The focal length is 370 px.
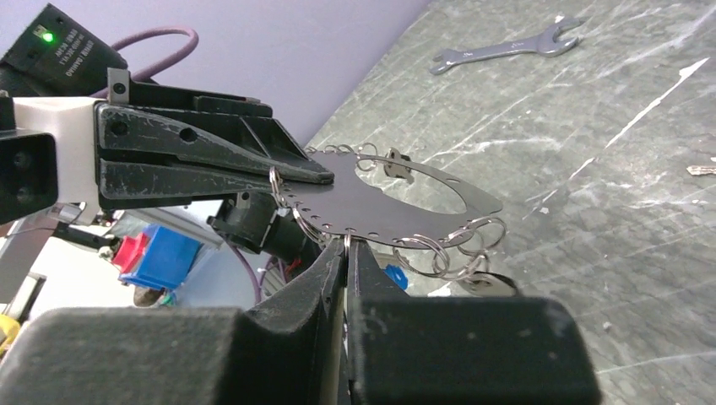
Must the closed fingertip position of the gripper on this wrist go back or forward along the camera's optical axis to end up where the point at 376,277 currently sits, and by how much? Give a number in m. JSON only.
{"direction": "back", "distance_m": 0.051}

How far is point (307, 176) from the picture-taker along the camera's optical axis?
200mm

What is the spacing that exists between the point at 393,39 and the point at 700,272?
65.5cm

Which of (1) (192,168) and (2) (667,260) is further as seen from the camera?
(2) (667,260)

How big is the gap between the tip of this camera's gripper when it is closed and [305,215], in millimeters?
25

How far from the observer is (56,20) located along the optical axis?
9.01 inches

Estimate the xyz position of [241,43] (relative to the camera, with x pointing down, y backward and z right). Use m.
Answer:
(-0.290, -0.671, -0.228)

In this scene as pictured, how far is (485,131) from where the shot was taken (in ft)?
1.450

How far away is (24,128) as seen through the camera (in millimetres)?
186

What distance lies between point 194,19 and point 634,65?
64.7 centimetres

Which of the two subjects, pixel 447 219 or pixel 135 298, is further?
pixel 135 298

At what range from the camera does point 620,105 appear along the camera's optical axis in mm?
335

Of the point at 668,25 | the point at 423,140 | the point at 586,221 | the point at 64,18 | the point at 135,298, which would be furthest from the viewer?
the point at 135,298

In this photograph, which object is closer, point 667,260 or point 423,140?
point 667,260

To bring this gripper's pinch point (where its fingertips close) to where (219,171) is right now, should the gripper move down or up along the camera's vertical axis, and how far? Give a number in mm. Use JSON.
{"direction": "up", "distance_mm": 35}

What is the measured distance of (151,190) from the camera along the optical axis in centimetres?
20.4

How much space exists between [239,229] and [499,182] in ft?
1.113

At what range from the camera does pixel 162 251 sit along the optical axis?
92.8 centimetres

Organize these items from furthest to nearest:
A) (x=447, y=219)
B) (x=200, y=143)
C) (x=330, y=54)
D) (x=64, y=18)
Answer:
(x=330, y=54)
(x=64, y=18)
(x=200, y=143)
(x=447, y=219)

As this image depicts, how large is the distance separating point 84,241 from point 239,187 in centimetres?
149.2

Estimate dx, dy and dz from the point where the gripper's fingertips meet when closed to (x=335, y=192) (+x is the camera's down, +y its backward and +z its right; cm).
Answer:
(-2.3, -4.4, -0.9)

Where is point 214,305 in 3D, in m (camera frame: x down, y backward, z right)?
(0.216, -0.755, -0.312)

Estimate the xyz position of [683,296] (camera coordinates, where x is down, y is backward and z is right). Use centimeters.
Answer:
(6.4, -24.2, 21.3)

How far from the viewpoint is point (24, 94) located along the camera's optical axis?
228 millimetres

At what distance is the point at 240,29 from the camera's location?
65.9 cm

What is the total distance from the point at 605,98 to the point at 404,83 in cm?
33.8

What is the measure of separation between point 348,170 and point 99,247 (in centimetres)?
147.9
